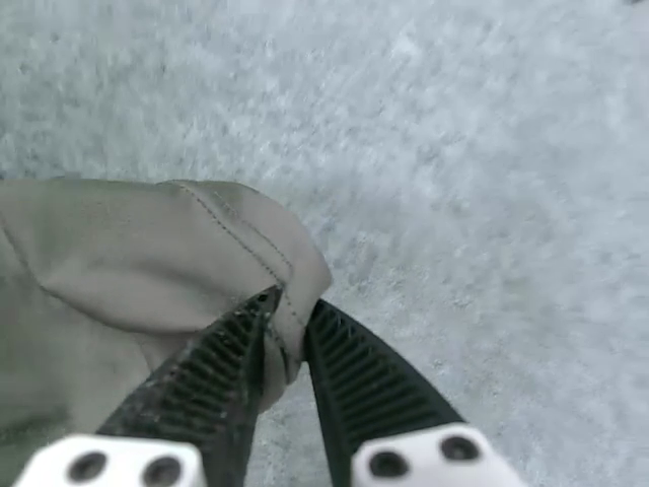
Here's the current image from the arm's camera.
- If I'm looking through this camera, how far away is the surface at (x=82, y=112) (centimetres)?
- 21.2 cm.
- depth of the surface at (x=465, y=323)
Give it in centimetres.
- 25.5 cm.
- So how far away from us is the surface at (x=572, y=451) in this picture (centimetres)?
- 27.3 cm.
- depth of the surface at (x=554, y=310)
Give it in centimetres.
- 26.5 cm.
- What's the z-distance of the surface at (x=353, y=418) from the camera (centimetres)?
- 9.1 cm.
